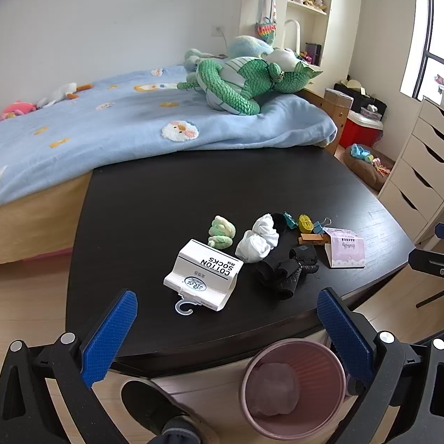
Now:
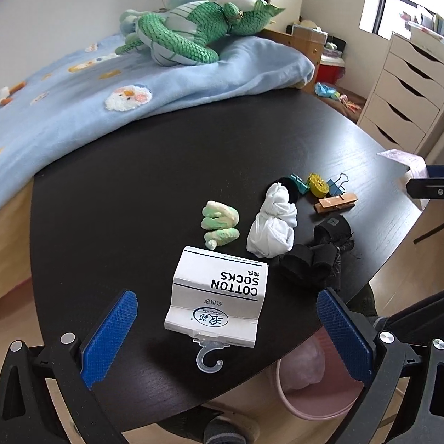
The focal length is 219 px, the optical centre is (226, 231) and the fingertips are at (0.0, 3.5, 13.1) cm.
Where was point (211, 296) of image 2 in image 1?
[199, 269]
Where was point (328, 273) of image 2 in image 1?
[285, 279]
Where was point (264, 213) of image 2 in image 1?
[252, 231]
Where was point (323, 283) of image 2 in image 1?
[280, 285]
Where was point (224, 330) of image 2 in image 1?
[201, 293]
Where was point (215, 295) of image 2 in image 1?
[201, 269]
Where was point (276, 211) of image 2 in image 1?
[260, 231]
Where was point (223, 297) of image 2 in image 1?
[206, 272]
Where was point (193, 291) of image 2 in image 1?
[188, 264]
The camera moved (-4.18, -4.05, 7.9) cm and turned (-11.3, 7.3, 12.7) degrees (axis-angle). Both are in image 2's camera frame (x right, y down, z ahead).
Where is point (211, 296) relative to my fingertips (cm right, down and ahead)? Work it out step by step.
Same point in image 1: (199, 269)
Lens distortion: small
Without the rotation = (199, 269) rotated by (11.3, -7.3, -12.7) degrees = (175, 234)
Parallax in y = 234 - 296 = -62 px
Pixels from centre = 234 - 231 = 3 px
Depth = (focal length × move down - pixels from centre × move ahead) / parallax = (219 × (-4.05) - 3 × 7.9) / (-62) = (-886.95 - 23.7) / (-62) = -910.65 / (-62) = 14.7 cm
Right of the camera = (x - centre x) × depth / focal length = (211 - 226) × 14.7 / 219 = -1.0 cm
Down from the camera = (y - centre y) × depth / focal length = (296 - 231) × 14.7 / 219 = 4.4 cm
From the fingertips = (right, down, depth) - fingertips = (-1.0, 4.4, 14.7) - (0.0, 3.5, 13.1) = (-1.0, 0.9, 1.6) cm
Would the fingertips close on that exact spot? maybe
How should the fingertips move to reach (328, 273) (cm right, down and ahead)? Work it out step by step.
Same point in image 1: (285, 279)
Lens distortion: too large to triangulate
Estimated depth ≈ 15.7 cm
Right of the camera ≈ 8.1 cm
Down from the camera ≈ 3.4 cm
From the fingertips = (right, down, depth) - fingertips = (8.1, 3.4, 15.7) - (0.0, 3.5, 13.1) = (8.1, -0.1, 2.6) cm
Would the fingertips close on that exact spot? no
